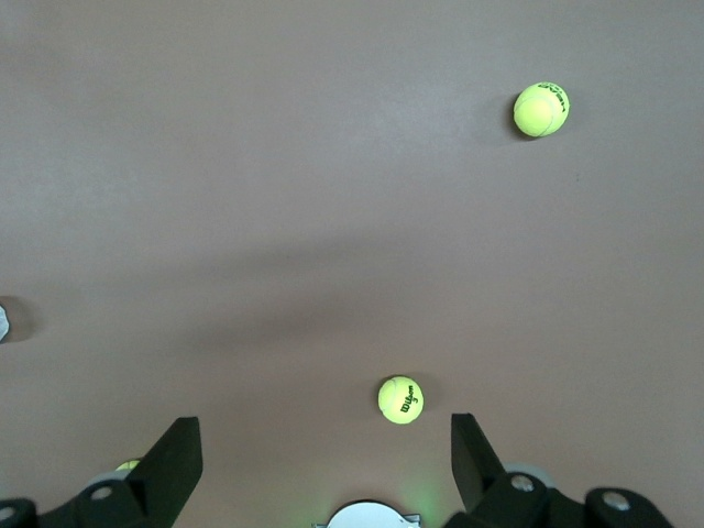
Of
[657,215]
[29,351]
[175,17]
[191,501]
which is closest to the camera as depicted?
[175,17]

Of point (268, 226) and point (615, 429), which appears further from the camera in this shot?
point (615, 429)

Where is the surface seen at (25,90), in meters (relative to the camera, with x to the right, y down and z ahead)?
(-0.464, -0.247, 0.595)

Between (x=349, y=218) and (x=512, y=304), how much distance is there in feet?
0.915

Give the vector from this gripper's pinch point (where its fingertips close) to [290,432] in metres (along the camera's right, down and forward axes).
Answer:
(-0.094, 0.217, 0.538)

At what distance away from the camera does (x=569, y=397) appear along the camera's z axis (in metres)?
0.677

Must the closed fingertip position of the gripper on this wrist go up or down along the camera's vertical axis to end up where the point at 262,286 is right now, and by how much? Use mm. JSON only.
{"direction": "up", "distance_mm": 28}

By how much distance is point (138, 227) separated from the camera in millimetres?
634

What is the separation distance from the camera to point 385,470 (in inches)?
28.07

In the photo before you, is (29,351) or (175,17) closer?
(175,17)

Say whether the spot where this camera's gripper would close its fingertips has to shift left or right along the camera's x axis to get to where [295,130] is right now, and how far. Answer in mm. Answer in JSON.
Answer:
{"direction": "left", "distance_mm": 72}

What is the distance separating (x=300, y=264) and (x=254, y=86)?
25.9cm

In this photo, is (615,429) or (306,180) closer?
(306,180)

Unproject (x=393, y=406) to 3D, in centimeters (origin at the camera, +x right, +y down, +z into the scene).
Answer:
(5.7, 20.7, 62.4)

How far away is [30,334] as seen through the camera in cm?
67.5

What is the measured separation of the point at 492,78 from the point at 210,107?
39.2cm

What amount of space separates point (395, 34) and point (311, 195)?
0.244 m

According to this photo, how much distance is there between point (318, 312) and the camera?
0.657 m

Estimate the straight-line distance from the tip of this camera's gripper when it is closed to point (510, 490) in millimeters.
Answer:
79

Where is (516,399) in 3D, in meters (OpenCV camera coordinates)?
(0.260, 0.215, 0.679)

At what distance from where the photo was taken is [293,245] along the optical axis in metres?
0.635

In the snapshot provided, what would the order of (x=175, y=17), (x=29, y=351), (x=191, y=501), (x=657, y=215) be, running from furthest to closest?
(x=191, y=501) → (x=29, y=351) → (x=657, y=215) → (x=175, y=17)

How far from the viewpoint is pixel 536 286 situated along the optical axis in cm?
63.9

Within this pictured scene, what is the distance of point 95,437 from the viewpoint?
71.2 cm

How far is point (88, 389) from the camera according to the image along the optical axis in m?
0.694

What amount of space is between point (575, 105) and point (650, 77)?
0.103 metres

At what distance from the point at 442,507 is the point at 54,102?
87.7 cm
